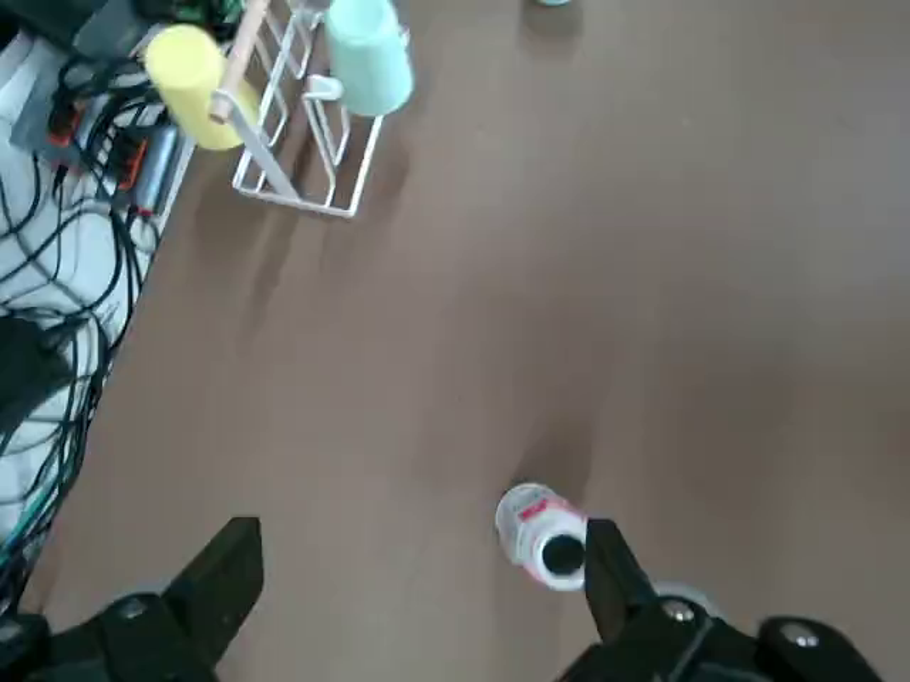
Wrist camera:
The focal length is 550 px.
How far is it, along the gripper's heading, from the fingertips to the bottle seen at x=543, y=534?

17.7 centimetres

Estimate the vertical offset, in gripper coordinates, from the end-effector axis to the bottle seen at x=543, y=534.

down: 8.8 centimetres

